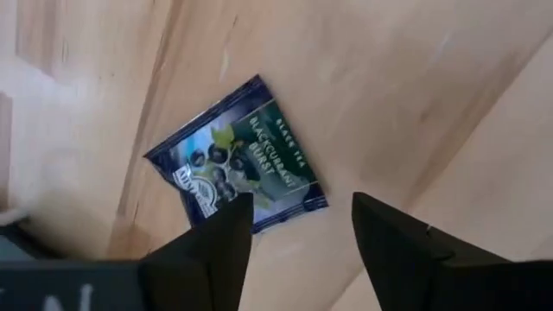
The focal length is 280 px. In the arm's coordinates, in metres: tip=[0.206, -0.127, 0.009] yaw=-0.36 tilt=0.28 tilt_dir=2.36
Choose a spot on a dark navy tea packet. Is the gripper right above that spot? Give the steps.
Dark navy tea packet: pixel (238, 168)
Spot straight below the gripper: (312, 188)
Gap right in the picture ~ -0.037 m
Gap up in the picture ~ 0.007 m
Picture right, in the arm's axes = (cos(yaw), sin(yaw)) = (cos(-0.36), sin(-0.36)) = (0.936, -0.352)
Picture up, in the arm's axes = (-sin(yaw), cos(yaw)) = (0.352, 0.936)
Move = gap right * picture right + gap up * picture up = -0.037 * (0.936, -0.352) + 0.007 * (0.352, 0.936) = (-0.032, 0.020) m
Goal = tip + move = (0.206, -0.127) + (-0.032, 0.020) = (0.174, -0.107) m
Distance to move = sqrt((-0.032)**2 + 0.020**2) = 0.038 m
Lined up (within 0.02 m)? 0.038 >= 0.02, so no
